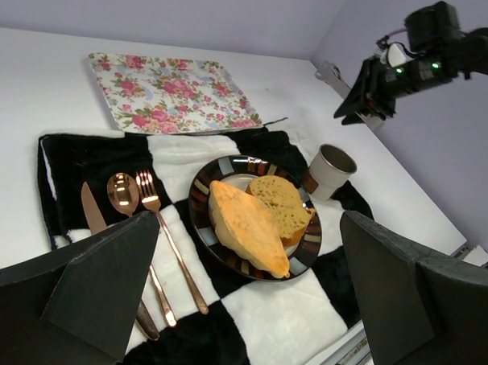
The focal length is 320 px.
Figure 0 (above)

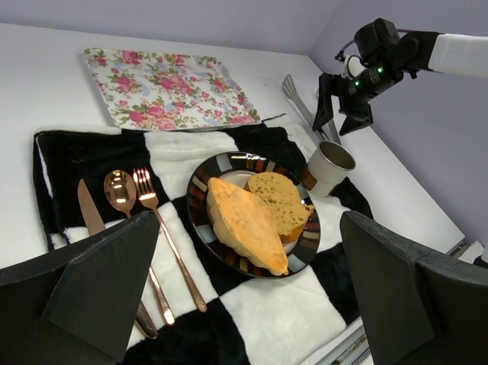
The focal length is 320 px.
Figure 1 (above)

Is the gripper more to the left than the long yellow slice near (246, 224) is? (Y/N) N
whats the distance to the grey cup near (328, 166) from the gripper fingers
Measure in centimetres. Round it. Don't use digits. Forty-one centimetres
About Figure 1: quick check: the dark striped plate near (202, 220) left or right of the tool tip Left
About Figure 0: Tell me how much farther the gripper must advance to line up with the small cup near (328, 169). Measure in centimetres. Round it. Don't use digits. Twenty-eight centimetres
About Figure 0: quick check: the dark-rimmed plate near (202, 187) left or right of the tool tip Left
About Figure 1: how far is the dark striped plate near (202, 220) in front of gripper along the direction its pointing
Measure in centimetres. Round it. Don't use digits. Fifteen centimetres
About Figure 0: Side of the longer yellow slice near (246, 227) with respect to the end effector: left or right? Left
